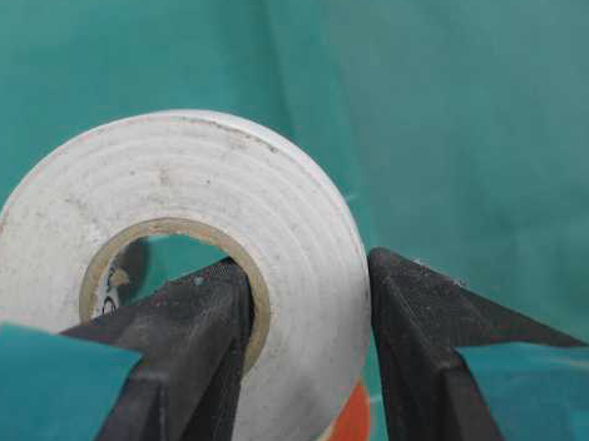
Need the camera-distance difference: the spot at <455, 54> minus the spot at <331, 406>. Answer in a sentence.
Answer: My estimate is 293 millimeters.
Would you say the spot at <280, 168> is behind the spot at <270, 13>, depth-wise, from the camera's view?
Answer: No
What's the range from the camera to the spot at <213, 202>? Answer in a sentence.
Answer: It's roughly 144 millimeters from the lens.
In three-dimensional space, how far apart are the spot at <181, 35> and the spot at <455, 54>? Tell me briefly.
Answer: ~153 millimeters
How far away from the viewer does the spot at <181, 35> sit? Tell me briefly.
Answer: Somewhere near 447 millimeters.
